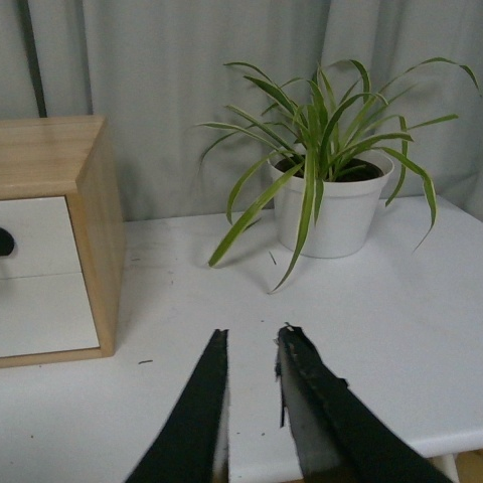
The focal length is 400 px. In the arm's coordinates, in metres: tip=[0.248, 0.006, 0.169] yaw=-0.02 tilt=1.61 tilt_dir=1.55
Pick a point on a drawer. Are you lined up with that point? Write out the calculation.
Drawer: at (36, 221)
Where the gripper would land if lowered vertically: below the image
Error right in the image ≈ -0.156 m
Error up in the image ≈ 0.243 m
Image right, in the arm's axes = (cos(yaw), sin(yaw)) = (cos(-0.02), sin(-0.02)) = (1.000, -0.020)
Image up, in the arm's axes = (-sin(yaw), cos(yaw)) = (0.020, 1.000)
Move = error right × image right + error up × image up = -0.156 × (1.000, -0.020) + 0.243 × (0.020, 1.000) = (-0.151, 0.246) m
New position = tip + move = (0.248, 0.006) + (-0.151, 0.246) = (0.097, 0.252) m
Length of the move = √((-0.151)² + 0.246²) = 0.289 m
Lined up (within 0.02 m)? 0.289 ≥ 0.02, so no
